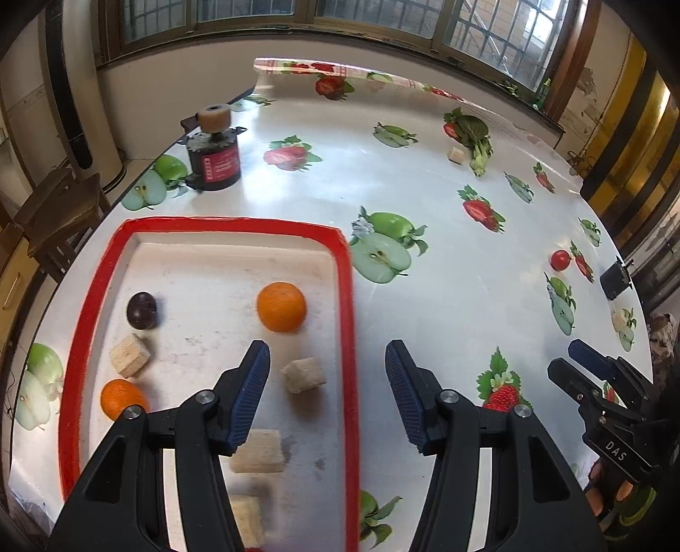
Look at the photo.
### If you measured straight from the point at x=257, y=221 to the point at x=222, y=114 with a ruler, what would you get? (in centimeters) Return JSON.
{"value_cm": 11.8}

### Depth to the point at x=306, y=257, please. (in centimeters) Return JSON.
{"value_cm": 22.1}

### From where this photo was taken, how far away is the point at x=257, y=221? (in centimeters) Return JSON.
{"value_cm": 20.1}

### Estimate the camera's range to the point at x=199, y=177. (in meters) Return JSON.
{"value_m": 0.241}

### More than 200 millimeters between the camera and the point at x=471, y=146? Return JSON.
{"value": true}

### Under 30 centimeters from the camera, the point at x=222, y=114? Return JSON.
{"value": true}

